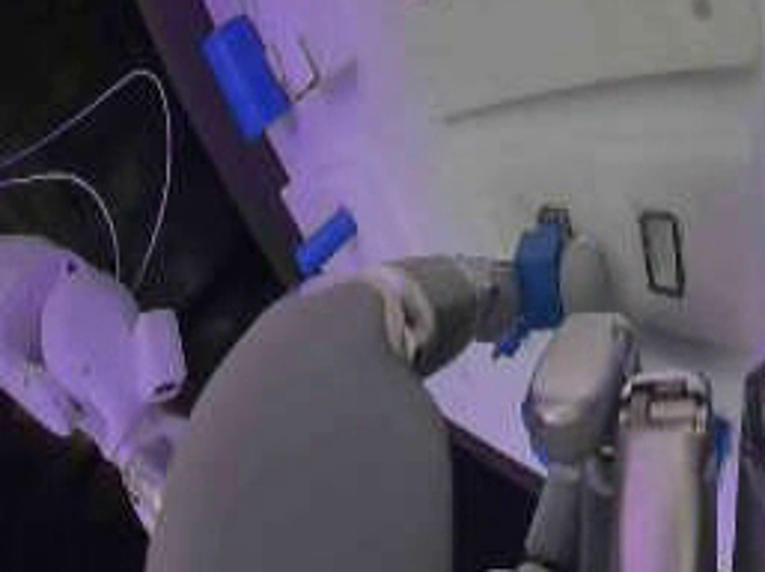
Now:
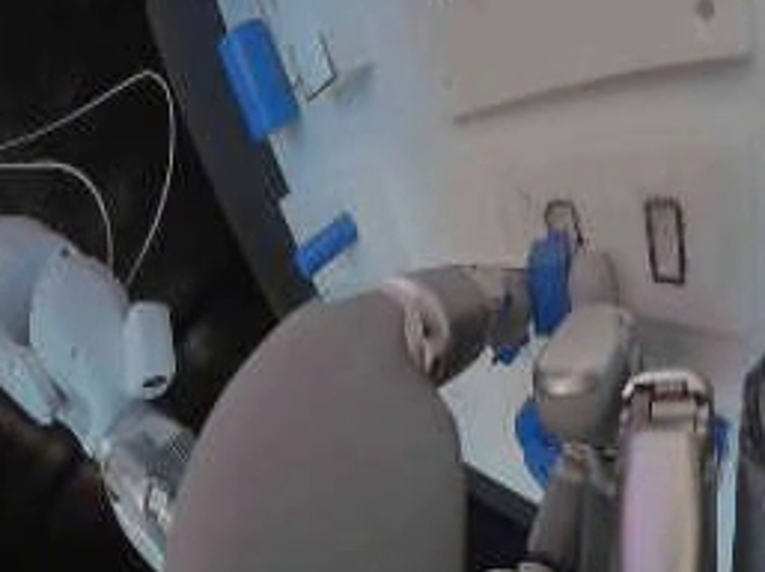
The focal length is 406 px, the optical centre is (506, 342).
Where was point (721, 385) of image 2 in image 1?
[722, 385]
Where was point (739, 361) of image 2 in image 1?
[741, 361]
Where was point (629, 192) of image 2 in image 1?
[623, 197]
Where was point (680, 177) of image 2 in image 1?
[677, 181]
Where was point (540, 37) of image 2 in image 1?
[522, 37]
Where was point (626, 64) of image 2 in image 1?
[616, 66]
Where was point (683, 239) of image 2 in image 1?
[680, 250]
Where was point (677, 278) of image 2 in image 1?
[674, 288]
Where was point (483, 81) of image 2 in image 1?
[467, 82]
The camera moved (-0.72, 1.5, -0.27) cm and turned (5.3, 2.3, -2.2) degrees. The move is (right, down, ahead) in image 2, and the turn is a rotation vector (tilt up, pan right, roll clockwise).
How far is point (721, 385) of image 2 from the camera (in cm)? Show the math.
Same point in image 1: (722, 385)
Lens distortion: too large to triangulate
Depth: about 13.9 cm
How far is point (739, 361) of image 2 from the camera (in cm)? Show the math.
Same point in image 1: (741, 361)
Lens distortion: too large to triangulate
Depth: about 12.8 cm
